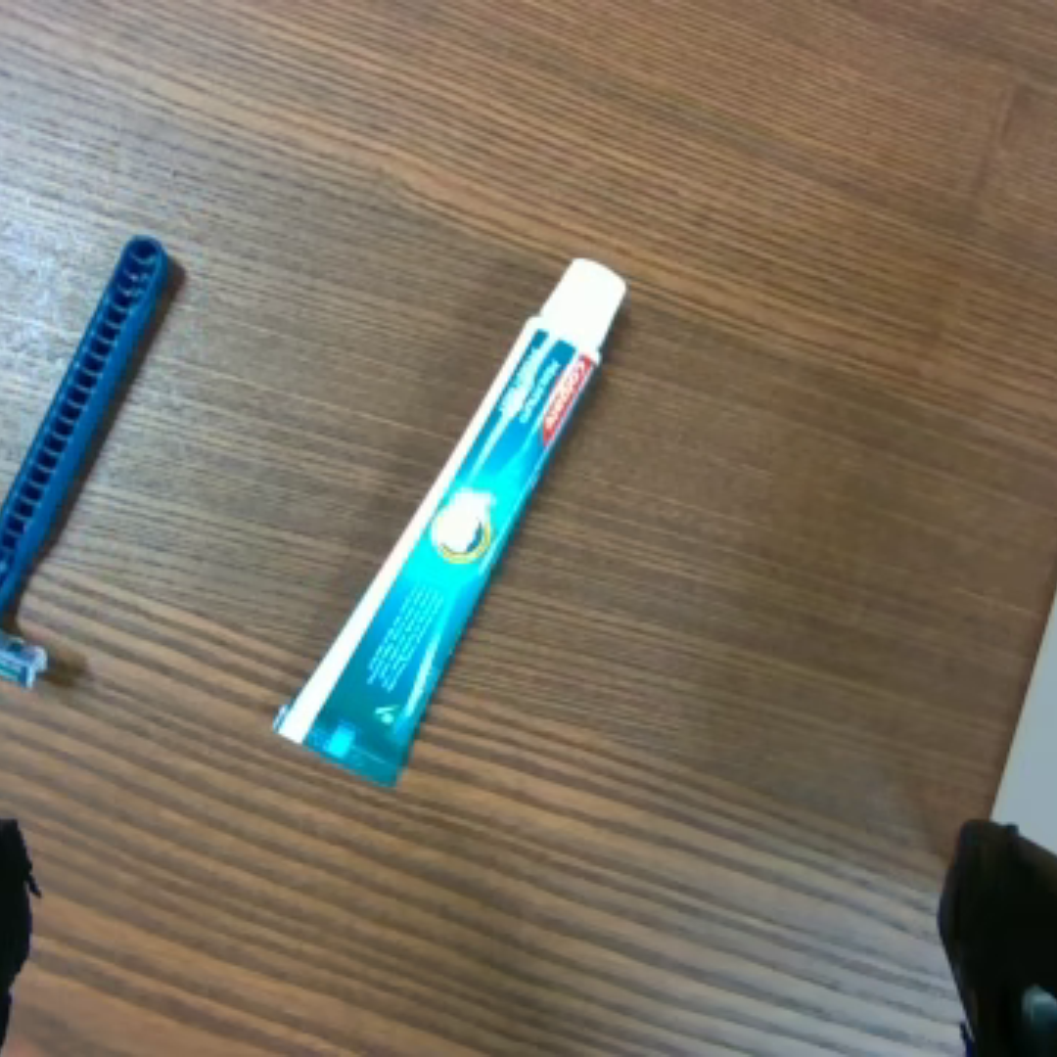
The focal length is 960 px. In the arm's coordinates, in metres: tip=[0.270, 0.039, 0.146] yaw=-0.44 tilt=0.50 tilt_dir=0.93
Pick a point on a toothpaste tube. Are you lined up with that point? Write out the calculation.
Toothpaste tube: at (350, 717)
Where the gripper would land: (422, 679)
Error right in the picture ≈ -0.017 m
Error up in the picture ≈ -0.010 m
Picture right, in the arm's axes = (cos(yaw), sin(yaw)) = (cos(-0.44), sin(-0.44)) = (0.905, -0.426)
Picture up, in the arm's axes = (-sin(yaw), cos(yaw)) = (0.426, 0.905)
Move = error right · picture right + error up · picture up = -0.017 · (0.905, -0.426) + (-0.010) · (0.426, 0.905) = (-0.020, -0.002) m
New position = tip + move = (0.270, 0.039) + (-0.020, -0.002) = (0.250, 0.037) m
Length of the move = √((-0.020)² + (-0.002)²) = 0.02010 m
Lined up (within 0.02 m)? 0.02010 ≥ 0.02, so no
